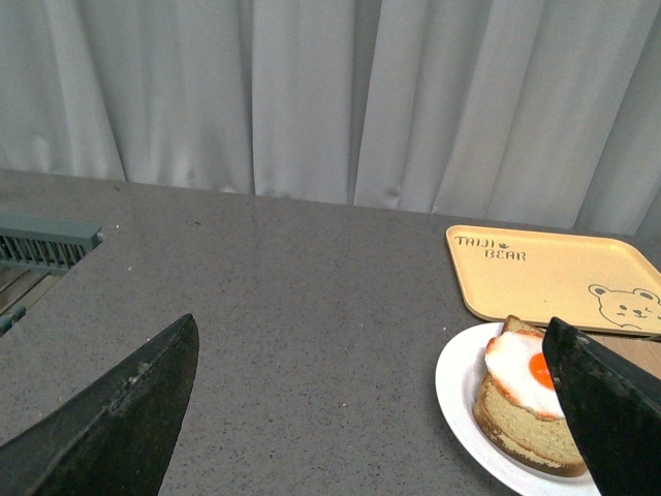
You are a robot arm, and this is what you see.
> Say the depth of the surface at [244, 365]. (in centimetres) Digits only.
43.2
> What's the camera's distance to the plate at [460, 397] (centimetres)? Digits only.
39.1
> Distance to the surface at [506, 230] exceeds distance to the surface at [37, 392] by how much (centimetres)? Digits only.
29.3
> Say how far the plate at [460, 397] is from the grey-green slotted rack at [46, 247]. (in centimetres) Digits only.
64.6
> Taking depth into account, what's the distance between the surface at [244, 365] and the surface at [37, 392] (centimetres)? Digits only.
19.7
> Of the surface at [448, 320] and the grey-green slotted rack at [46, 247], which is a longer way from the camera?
grey-green slotted rack at [46, 247]
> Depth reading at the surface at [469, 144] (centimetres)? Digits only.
65.0
